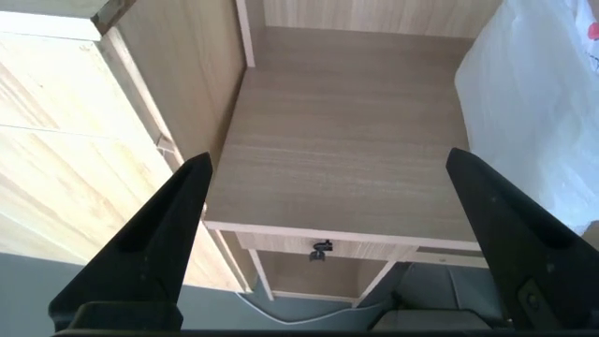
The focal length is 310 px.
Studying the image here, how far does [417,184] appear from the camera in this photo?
46.2 cm

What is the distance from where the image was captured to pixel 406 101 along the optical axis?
0.561 metres

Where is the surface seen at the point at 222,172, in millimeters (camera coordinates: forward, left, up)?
(465, 117, 5)

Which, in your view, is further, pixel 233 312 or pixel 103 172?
pixel 233 312

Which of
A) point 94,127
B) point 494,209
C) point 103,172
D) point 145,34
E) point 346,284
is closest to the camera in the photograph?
point 494,209

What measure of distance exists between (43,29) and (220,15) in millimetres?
267

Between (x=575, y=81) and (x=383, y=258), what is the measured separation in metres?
0.364

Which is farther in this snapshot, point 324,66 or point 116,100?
point 324,66

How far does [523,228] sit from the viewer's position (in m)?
0.085

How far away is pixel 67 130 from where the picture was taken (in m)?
0.352

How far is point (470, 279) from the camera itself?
1.086 m

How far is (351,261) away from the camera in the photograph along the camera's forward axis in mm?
995

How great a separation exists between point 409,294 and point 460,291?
182mm

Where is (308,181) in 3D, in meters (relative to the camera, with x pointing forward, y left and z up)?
(0.460, -0.012, -0.008)

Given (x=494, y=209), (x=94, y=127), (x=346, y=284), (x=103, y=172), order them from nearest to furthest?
(x=494, y=209) → (x=94, y=127) → (x=103, y=172) → (x=346, y=284)

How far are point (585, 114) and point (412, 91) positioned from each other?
31.9 cm

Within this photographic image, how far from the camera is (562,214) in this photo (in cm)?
32.1

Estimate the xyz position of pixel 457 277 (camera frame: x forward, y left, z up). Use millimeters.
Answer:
(1089, -554, -357)

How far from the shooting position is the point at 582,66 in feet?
0.922

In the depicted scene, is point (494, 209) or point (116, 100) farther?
point (116, 100)

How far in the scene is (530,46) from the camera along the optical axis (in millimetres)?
325

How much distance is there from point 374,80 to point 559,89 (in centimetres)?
32.4

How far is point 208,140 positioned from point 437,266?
970 millimetres
